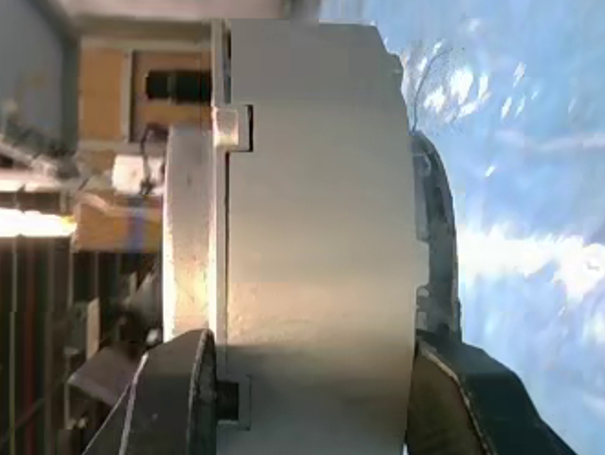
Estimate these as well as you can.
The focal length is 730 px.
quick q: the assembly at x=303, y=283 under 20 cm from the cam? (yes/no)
Yes

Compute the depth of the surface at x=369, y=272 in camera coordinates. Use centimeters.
Approximately 9.1 cm

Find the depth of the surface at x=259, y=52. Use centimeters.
Approximately 10.8 cm

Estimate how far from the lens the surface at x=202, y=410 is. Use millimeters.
Approximately 78 mm

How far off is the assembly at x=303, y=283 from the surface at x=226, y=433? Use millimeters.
Approximately 22 mm

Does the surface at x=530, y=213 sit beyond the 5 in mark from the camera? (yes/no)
Yes

